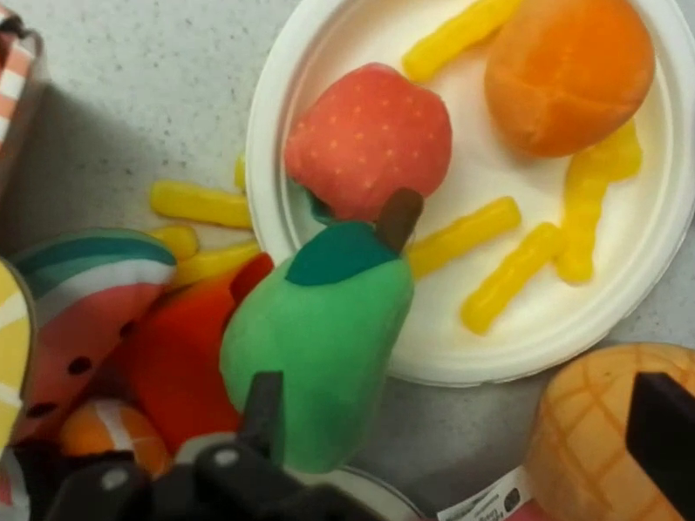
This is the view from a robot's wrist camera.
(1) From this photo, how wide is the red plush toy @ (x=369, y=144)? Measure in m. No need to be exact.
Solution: 0.05 m
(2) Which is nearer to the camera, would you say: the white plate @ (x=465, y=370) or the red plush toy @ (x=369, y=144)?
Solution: the red plush toy
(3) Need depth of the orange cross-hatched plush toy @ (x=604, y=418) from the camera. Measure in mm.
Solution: 230 mm
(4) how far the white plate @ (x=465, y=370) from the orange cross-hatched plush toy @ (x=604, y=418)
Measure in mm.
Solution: 55 mm
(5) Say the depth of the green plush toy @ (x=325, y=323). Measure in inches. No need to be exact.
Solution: 7 in
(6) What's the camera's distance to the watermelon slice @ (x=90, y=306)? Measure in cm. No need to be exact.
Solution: 20 cm
